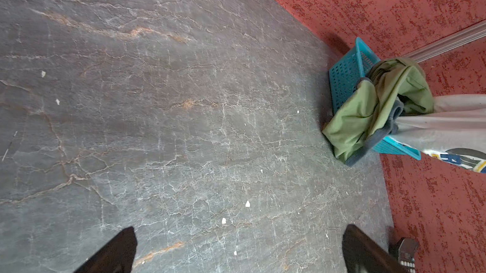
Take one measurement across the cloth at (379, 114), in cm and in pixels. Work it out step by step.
Real span ~ 12.3 cm
Edges: (358, 82), (391, 132)
Span in pixels = sqrt((391 - 358)**2 + (132 - 82)**2) = 60 px
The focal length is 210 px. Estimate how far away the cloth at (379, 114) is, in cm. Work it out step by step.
Depth = focal length * real span / span in pixels = 210 * 12.3 / 60 = 43.0 cm
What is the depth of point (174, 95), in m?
0.294
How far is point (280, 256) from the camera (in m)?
0.338
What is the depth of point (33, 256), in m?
0.174
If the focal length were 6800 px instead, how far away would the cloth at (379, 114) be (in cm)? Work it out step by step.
Depth = focal length * real span / span in pixels = 6800 * 12.3 / 60 = 1394.0 cm
